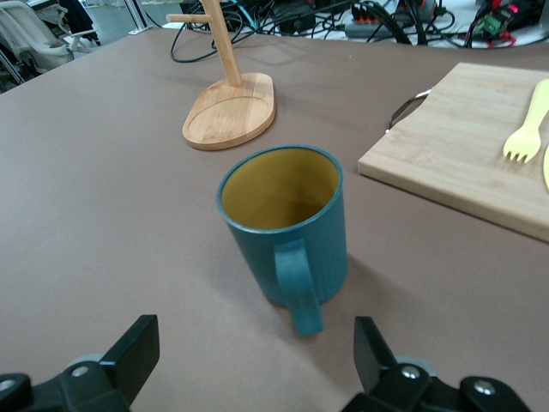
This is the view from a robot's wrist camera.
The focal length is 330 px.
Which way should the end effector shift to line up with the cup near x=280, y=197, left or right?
Right, judging by the image.
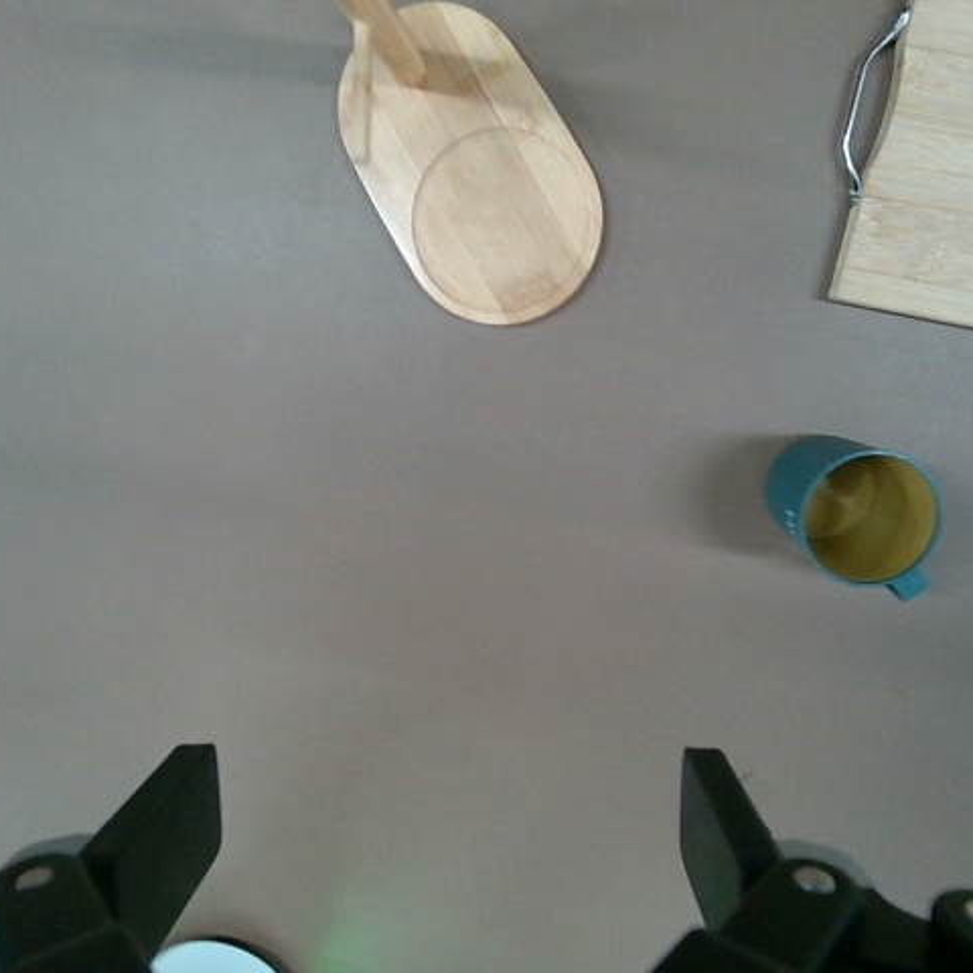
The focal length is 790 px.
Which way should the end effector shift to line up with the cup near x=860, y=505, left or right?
Right, judging by the image.
